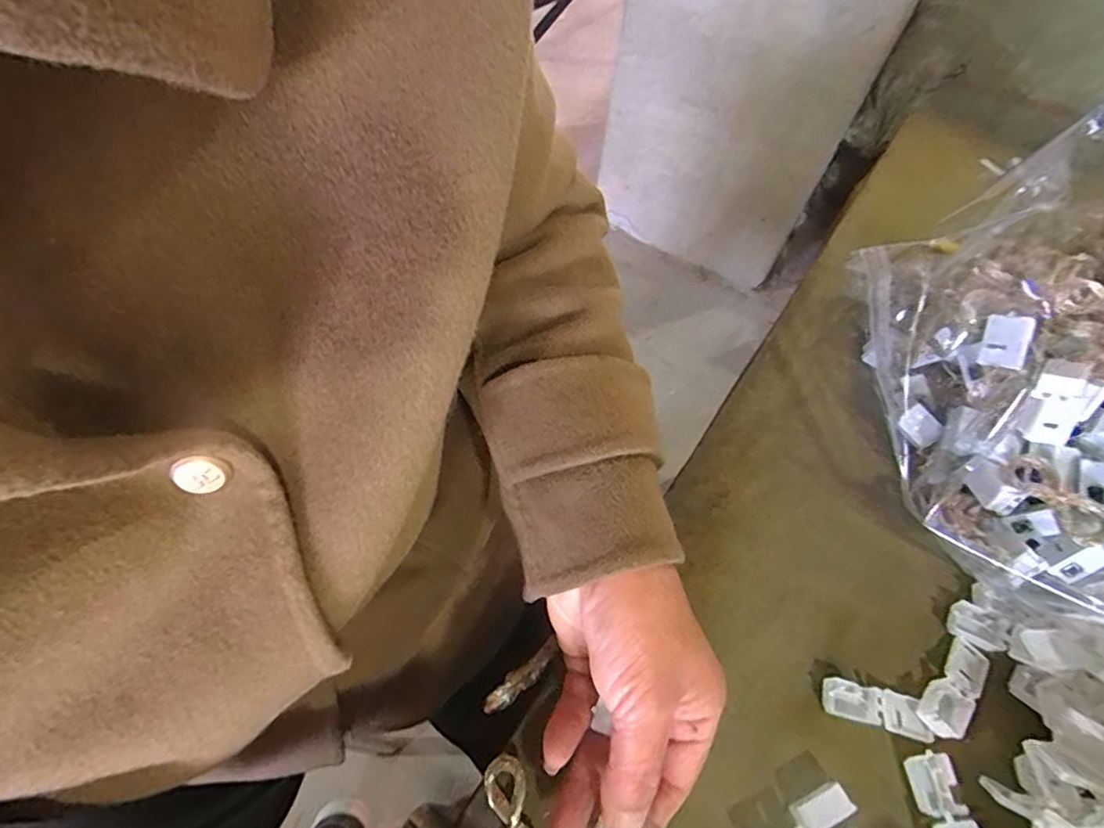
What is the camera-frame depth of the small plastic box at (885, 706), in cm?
29.2
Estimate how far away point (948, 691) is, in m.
0.292
